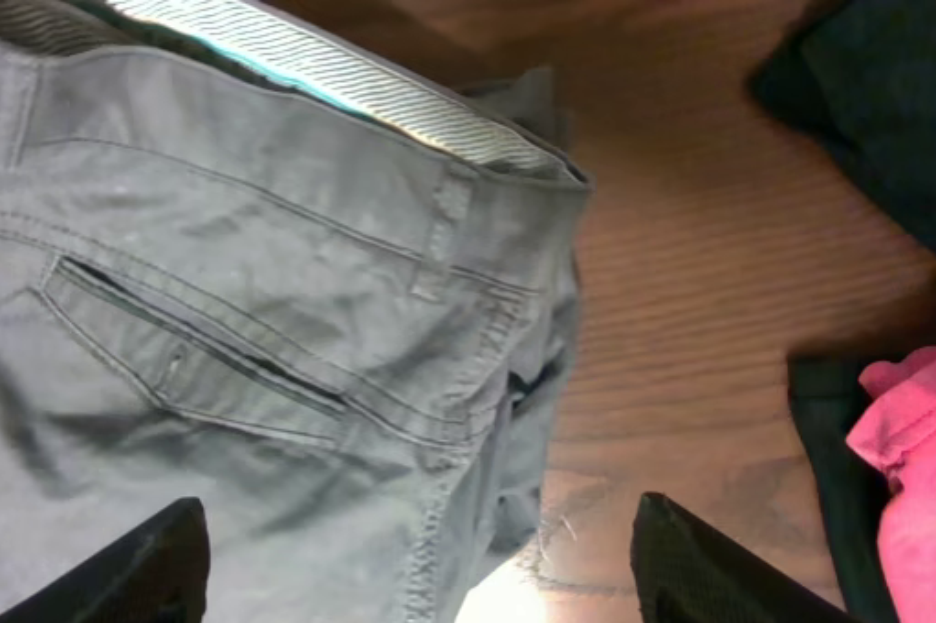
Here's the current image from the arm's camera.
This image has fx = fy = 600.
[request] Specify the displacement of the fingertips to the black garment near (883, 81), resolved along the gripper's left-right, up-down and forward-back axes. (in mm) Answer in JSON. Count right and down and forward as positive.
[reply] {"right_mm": 166, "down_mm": -64, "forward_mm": 157}
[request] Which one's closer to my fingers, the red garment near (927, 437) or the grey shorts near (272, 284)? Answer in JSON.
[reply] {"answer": "grey shorts"}
